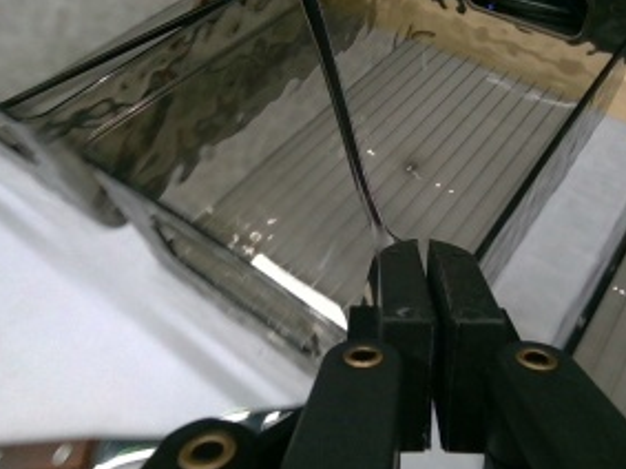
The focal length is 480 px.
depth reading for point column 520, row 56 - 12 inches.
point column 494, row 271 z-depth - 8 inches.
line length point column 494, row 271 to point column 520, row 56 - 7 inches.
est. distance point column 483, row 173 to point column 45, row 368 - 9 inches.
